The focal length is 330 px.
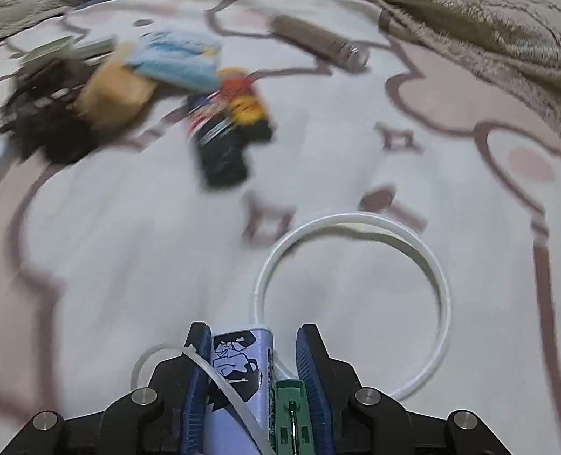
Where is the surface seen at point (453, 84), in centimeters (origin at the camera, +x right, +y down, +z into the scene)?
(15.2, -12.6, 24.3)

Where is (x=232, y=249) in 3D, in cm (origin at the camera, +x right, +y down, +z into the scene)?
(-1.9, 0.9, 13.4)

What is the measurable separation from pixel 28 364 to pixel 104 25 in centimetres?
39.3

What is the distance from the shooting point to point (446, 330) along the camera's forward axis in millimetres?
113

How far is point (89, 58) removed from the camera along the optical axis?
0.265 m

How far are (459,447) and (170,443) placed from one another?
65 mm

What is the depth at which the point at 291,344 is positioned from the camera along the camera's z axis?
4.34 inches

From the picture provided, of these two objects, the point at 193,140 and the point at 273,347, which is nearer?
the point at 273,347

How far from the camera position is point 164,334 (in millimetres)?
110

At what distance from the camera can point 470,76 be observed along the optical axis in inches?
10.11

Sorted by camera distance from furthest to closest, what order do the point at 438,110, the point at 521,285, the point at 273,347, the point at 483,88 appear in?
the point at 483,88
the point at 438,110
the point at 521,285
the point at 273,347

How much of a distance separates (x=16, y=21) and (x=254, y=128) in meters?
0.563

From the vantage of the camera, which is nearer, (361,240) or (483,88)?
(361,240)

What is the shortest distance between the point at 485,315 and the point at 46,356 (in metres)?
0.177

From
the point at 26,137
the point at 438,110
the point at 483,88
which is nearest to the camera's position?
the point at 26,137

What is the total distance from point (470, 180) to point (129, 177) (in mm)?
185

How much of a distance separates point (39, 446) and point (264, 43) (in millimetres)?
306

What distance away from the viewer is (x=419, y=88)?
0.232 metres

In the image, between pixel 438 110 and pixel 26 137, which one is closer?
pixel 26 137

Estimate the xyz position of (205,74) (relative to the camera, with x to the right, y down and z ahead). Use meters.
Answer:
(-0.050, -0.106, 0.209)

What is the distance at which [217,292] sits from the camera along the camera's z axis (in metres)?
0.121

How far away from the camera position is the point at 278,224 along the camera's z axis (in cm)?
14.2

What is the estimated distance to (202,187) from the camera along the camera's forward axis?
15.4cm
